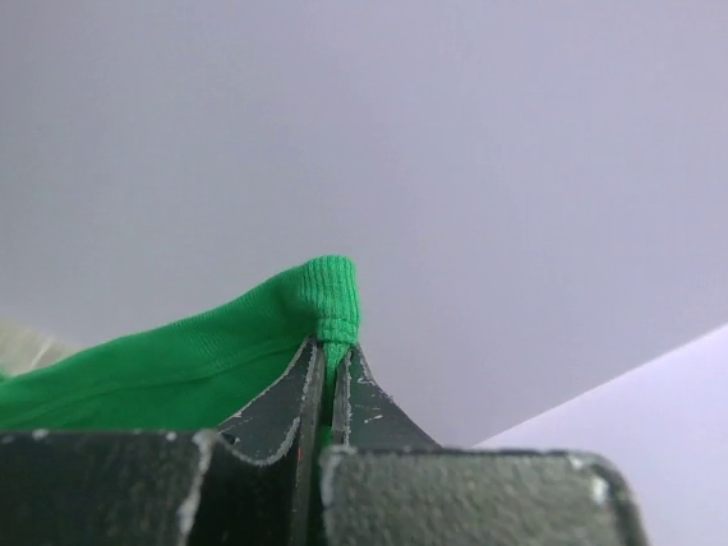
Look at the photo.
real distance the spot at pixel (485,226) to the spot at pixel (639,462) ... 519 millimeters
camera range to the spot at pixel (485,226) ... 658 millimeters
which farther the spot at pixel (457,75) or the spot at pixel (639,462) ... the spot at pixel (639,462)
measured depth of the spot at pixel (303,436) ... 77 millimeters
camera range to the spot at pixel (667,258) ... 745 millimeters
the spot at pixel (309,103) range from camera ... 517 millimeters
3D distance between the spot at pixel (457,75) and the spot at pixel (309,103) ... 155 millimeters
